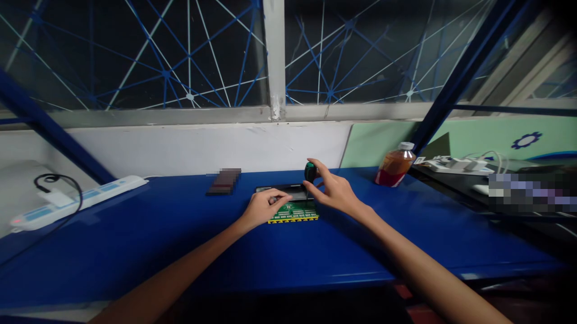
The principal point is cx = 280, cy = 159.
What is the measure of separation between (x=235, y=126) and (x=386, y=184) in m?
0.523

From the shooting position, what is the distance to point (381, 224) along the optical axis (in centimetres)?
23.9

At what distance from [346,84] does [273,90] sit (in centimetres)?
26.6

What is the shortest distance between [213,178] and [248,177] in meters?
0.119

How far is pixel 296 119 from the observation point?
0.540 meters

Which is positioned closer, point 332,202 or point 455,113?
point 332,202

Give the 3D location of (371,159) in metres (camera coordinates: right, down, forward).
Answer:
(0.354, 0.002, 0.541)

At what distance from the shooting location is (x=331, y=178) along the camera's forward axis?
10.29 inches

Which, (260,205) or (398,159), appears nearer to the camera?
(260,205)

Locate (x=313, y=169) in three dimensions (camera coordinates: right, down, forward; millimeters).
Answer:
(67, 30, 286)

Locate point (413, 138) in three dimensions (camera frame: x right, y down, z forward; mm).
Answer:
(475, -98, 497)

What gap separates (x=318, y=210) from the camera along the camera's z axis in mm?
340

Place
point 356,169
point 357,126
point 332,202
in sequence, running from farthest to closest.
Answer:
point 356,169, point 357,126, point 332,202

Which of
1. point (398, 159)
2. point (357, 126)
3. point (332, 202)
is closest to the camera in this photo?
point (332, 202)

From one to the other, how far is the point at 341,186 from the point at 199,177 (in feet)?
1.576

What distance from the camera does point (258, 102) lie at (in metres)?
0.477

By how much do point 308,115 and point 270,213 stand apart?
46.3 cm

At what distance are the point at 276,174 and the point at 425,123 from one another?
0.552 meters

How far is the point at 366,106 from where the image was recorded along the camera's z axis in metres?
0.535

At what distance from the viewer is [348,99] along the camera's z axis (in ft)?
1.709

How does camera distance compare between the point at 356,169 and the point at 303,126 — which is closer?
the point at 303,126

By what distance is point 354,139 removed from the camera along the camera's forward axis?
493 millimetres

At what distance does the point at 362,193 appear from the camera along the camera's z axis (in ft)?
1.766
